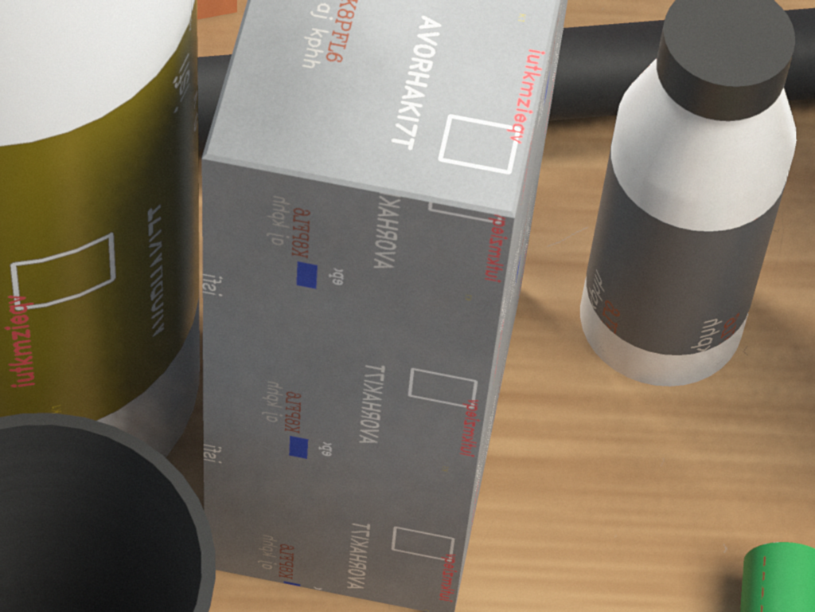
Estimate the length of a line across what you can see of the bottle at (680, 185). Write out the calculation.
True size ≈ 4.2 cm
Endpoints: (606, 170), (778, 206)
Size in the image = sqrt((778 - 606)^2 + (206 - 170)^2) = 176 px
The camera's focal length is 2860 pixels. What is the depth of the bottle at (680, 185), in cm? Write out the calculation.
Depth = focal length * true size / size in the image = 2860 * 4.2 / 176 = 68.2 cm
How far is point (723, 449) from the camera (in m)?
0.726
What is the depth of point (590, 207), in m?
0.765
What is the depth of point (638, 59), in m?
0.762
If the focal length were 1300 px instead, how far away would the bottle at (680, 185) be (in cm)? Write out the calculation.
Depth = focal length * true size / size in the image = 1300 * 4.2 / 176 = 31.0 cm
